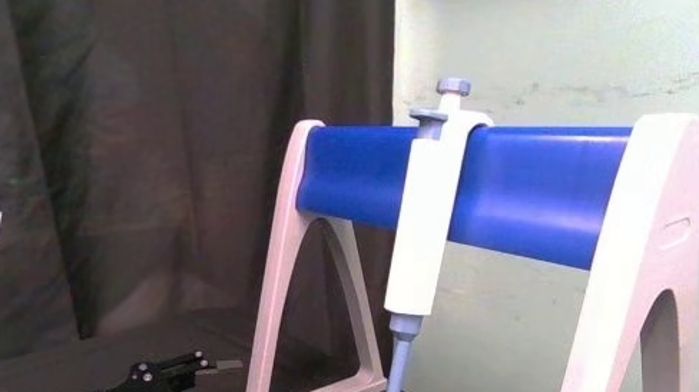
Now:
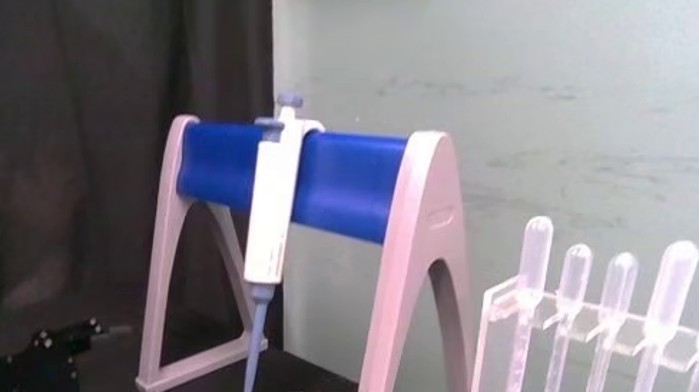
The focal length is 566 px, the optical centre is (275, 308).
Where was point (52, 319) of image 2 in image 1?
[151, 346]
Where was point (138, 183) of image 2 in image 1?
[243, 203]
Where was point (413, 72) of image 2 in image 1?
[562, 74]
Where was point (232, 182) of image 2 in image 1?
[367, 192]
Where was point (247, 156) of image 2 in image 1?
[387, 161]
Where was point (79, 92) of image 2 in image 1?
[188, 106]
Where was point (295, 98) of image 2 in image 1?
[461, 84]
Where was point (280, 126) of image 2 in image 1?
[441, 118]
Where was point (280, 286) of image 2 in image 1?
[390, 317]
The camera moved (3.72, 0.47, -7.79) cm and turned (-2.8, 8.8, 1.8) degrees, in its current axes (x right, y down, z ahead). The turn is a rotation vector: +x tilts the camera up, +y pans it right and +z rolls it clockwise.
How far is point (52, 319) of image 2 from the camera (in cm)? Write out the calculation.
Same point in image 1: (151, 346)
Lens distortion: small
With the camera's turn undone = (151, 346) rotated by (2.8, -8.8, -1.8) degrees = (57, 325)
Parallax in y = 325 - 319 = 6 px, too small to triangulate
Depth ≈ 78.1 cm
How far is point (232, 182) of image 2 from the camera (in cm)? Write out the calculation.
Same point in image 1: (367, 192)
Lens distortion: small
With the camera's turn undone = (367, 192) rotated by (2.8, -8.8, -1.8) degrees = (276, 163)
Parallax in x = 276 - 232 = 44 px
Pixels from centre = 276 - 275 = 1 px
Depth = (focal length · move right - pixels from centre · move ahead) / parallax = (566 · 3.72 - 1 · (-7.79)) / 44 = (2105.52 - (-7.79)) / 44 = 2113.31 / 44 = 48.0 cm
